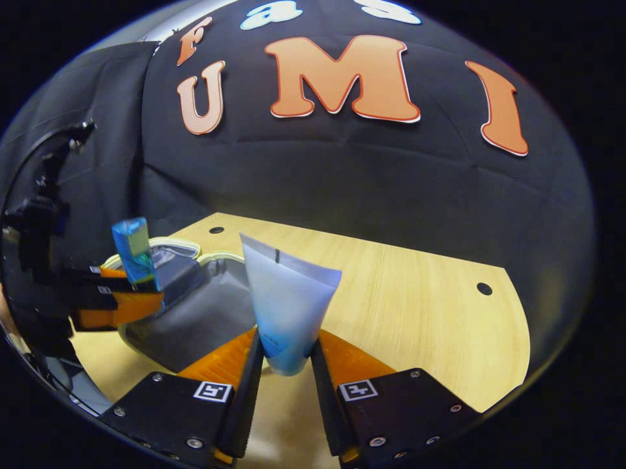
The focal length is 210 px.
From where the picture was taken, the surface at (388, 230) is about 0.553 m away.
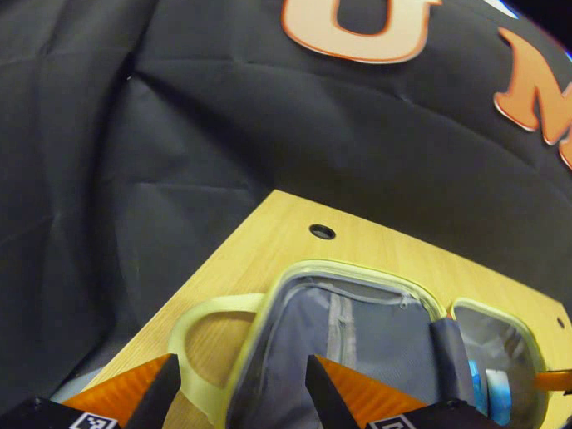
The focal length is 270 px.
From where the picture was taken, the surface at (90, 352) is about 0.637 m away.
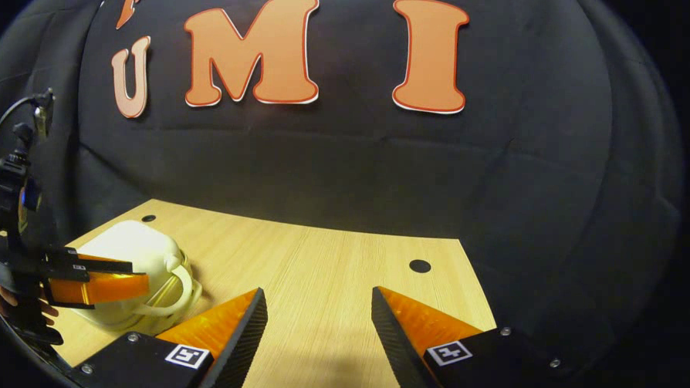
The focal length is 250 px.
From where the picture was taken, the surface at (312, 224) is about 0.669 m away.
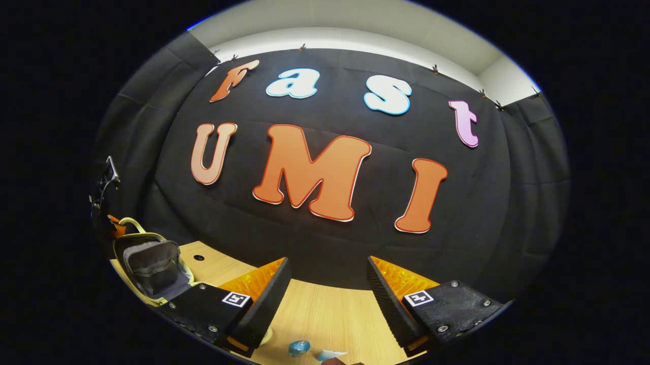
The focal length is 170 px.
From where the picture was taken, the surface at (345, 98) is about 0.539 m away.
